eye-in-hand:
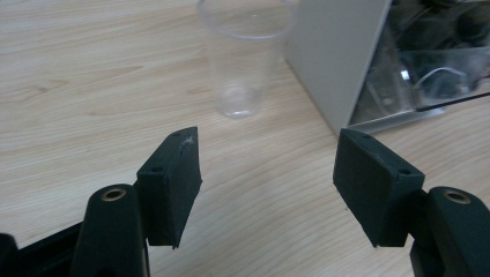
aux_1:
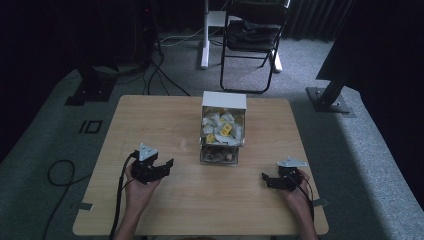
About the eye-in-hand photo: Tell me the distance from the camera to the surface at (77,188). about 0.189 m
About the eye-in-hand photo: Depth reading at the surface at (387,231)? about 0.075 m
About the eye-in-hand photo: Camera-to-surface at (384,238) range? about 0.076 m
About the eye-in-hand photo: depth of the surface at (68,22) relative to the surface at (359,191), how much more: about 0.214 m
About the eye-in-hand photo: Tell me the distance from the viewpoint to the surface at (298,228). about 0.186 m
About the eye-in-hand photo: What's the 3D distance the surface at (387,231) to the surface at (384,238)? about 0.003 m
